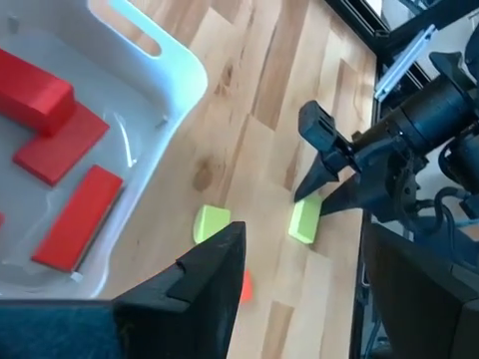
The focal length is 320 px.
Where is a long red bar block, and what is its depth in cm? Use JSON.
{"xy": [4, 83], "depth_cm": 20.3}
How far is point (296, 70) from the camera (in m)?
0.456
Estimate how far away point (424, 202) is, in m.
0.324
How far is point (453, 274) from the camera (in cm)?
7.1
